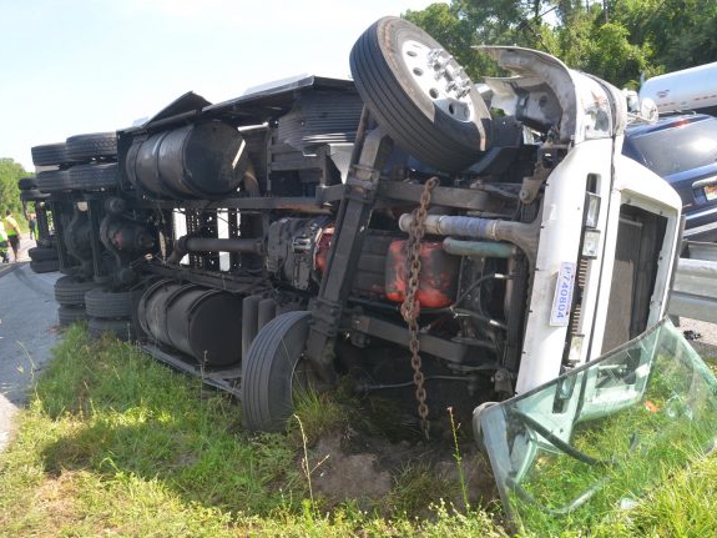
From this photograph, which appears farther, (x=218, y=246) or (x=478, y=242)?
(x=218, y=246)

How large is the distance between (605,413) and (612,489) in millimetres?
315

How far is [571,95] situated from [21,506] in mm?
3316

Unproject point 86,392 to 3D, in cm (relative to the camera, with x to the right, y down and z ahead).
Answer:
(-212, 96, 491)

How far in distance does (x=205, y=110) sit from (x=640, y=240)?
3.47m

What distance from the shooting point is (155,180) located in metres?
5.77

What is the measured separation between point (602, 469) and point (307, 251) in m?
2.21

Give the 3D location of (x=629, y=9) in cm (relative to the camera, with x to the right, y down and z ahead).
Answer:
(946, -907, 2232)

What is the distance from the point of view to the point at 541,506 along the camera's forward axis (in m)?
2.35

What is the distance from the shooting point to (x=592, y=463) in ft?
8.21

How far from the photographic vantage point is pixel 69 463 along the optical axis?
3660 millimetres

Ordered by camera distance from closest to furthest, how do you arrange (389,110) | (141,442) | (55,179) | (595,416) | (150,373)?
(595,416) → (389,110) → (141,442) → (150,373) → (55,179)

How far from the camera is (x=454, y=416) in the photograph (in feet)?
11.6

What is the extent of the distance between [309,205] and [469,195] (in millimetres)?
1533

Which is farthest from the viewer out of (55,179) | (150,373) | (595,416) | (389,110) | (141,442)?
(55,179)

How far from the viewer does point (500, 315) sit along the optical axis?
3092 mm

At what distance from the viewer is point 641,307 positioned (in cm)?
334

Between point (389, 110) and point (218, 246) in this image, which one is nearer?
point (389, 110)

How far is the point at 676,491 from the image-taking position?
2.47 metres

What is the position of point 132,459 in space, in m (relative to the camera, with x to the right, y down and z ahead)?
(-1.28, 1.08, 3.57)

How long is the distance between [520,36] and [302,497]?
82.6ft

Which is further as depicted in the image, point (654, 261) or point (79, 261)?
point (79, 261)

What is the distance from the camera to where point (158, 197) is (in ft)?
20.4
